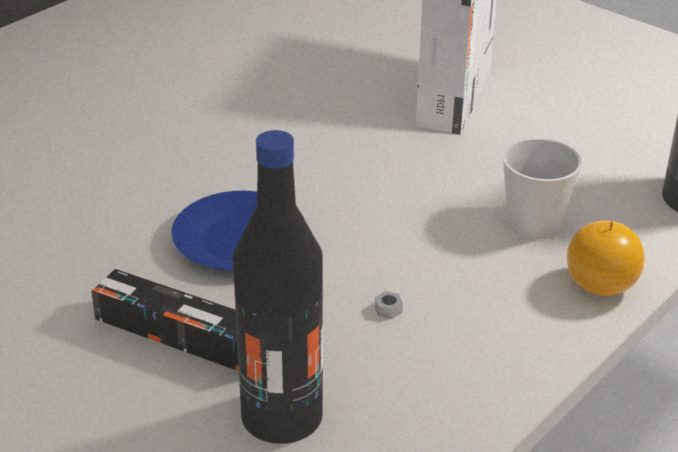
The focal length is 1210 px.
Question: How far is the spot at (x=586, y=285) from me, looking through this camera? In m, please. Reply in plain English.
Answer: 1.25 m.

Question: What's the spatial distance between the box at (x=168, y=316) and the nut at (x=388, y=304)? In m, please. Reply in plain English.
Answer: That's roughly 0.23 m.

Question: Who's closer to the camera, the spot at (x=306, y=236) or the nut at (x=388, y=304)? Reply in plain English.
Answer: The spot at (x=306, y=236), I think.

Question: How much further from the camera does the spot at (x=535, y=31) appear to be than the bottle at (x=279, y=305)? In m, please. Reply in plain English.
Answer: Estimated 0.76 m.

Question: From where the camera stands, is the spot at (x=498, y=27) or the box at (x=168, y=316) closer? Reply in plain English.
Answer: The box at (x=168, y=316) is closest.

Question: Along the viewing direction, how far away is the cup at (x=535, y=196)? In m, please. Reply in plain English.
Answer: It's roughly 1.31 m from the lens.

